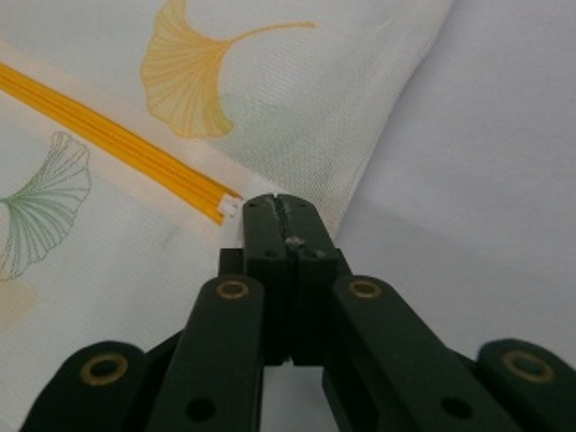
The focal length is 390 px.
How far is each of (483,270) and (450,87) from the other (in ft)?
0.19

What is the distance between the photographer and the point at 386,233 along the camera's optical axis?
0.12 m

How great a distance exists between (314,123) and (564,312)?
0.09m

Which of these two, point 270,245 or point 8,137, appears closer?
point 270,245

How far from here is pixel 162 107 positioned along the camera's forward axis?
144 millimetres

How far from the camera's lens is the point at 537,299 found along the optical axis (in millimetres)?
108

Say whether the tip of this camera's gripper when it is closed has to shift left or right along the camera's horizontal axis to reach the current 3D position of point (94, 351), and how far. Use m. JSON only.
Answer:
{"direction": "left", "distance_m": 0.028}

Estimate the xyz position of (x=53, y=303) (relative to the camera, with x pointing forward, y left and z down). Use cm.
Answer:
(13.2, 8.4, 3.1)

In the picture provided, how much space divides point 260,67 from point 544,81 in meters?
0.09

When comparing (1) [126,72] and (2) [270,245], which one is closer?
(2) [270,245]

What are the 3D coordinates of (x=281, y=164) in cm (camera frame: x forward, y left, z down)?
(12.4, 0.2, -1.6)

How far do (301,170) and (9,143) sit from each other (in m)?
0.12

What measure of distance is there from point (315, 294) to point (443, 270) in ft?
0.18

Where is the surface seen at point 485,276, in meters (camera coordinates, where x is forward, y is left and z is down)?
(0.113, -0.054, 0.017)

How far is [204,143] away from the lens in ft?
0.45

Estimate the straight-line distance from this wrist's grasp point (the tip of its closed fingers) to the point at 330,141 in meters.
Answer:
0.04

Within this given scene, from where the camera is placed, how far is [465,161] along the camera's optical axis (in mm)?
121

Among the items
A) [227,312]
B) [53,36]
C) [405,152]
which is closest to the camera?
[227,312]

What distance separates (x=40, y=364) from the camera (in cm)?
11.4

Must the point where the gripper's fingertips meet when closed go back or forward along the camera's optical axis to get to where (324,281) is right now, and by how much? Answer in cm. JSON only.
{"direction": "back", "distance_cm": 3.5}

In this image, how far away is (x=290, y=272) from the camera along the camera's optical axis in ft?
0.26

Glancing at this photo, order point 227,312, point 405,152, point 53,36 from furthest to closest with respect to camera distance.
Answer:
point 53,36, point 405,152, point 227,312

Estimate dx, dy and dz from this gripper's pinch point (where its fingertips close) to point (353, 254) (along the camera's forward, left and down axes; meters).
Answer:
(0.009, -0.021, 0.005)

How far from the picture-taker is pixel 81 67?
0.15 meters

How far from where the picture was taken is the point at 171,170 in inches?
5.38

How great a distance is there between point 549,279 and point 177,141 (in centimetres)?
12.2

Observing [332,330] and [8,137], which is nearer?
[332,330]
